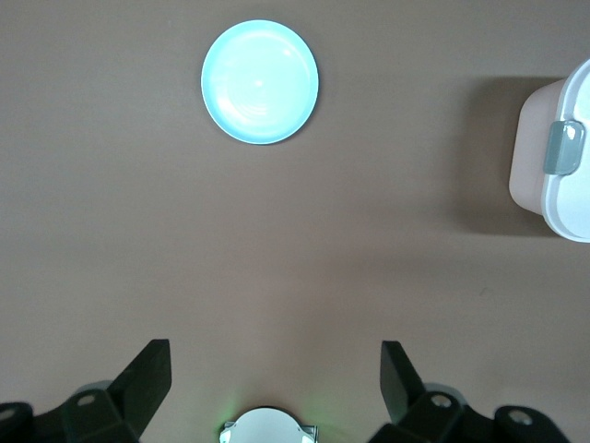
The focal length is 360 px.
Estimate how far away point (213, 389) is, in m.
0.707
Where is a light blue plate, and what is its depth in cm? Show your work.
Location: (259, 76)
Edge pixels: (259, 20), (259, 143)
Size in pixels = 143 − 20 = 123 px
True size ≈ 18.5 cm
Distance from the camera = focal length × true size ÷ size in pixels = 360 × 18.5 ÷ 123 = 54.1 cm
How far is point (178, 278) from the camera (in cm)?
65.7
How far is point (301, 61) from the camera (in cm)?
55.9
